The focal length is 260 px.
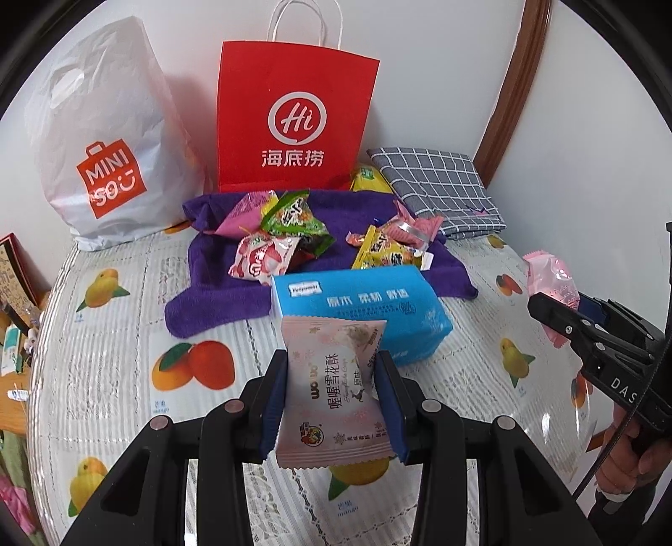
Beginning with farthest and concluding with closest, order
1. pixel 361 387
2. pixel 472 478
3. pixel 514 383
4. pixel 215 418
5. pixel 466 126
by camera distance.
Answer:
1. pixel 466 126
2. pixel 514 383
3. pixel 472 478
4. pixel 361 387
5. pixel 215 418

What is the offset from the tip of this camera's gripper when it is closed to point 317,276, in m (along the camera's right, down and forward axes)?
(-0.012, -0.048, 0.097)

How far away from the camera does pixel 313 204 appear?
40.3cm

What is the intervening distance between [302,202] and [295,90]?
16.9 centimetres

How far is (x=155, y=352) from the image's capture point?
0.665 feet

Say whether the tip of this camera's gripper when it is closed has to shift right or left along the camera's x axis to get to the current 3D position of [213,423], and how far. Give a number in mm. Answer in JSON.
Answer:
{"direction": "left", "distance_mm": 34}

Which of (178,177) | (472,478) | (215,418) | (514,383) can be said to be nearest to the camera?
(215,418)

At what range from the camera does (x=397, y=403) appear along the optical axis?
2.92 inches

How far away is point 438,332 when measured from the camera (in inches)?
8.62

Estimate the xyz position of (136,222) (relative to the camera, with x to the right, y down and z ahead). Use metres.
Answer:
(-0.276, -0.098, 0.281)

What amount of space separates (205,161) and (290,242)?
0.28 meters

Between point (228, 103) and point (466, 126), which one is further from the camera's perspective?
point (466, 126)

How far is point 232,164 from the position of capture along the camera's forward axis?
324 mm

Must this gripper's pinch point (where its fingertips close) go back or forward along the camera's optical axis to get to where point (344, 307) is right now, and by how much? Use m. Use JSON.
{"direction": "forward", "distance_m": 0.078}

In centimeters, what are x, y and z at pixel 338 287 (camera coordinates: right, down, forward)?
(0.6, -0.3, 22.2)

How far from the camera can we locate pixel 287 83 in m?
0.26

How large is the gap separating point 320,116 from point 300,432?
14.88 inches

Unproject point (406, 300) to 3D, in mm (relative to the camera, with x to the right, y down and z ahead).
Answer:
(68, 7, 228)

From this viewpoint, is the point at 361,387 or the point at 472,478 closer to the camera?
the point at 361,387

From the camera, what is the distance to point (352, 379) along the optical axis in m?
0.10

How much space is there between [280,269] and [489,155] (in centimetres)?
69.7

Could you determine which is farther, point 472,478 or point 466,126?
point 466,126

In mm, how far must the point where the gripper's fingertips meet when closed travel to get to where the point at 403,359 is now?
129

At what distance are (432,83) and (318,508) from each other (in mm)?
714

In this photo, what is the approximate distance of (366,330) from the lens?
0.12 meters

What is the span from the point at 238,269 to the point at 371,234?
6.85 inches

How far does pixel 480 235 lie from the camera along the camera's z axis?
49.1cm
